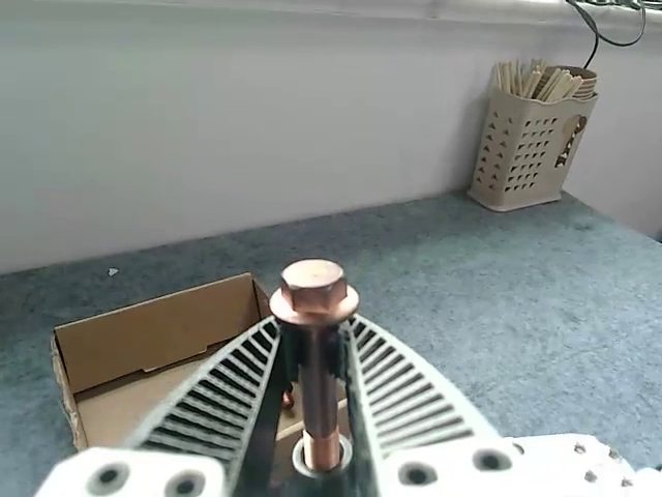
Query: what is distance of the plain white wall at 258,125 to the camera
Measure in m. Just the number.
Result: 0.501
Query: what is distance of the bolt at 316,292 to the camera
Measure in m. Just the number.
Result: 0.104
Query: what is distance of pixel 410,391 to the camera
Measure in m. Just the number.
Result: 0.090
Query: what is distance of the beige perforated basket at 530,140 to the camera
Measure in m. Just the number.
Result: 0.618
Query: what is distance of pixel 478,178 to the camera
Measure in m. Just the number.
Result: 0.685
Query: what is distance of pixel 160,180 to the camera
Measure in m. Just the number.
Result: 0.478
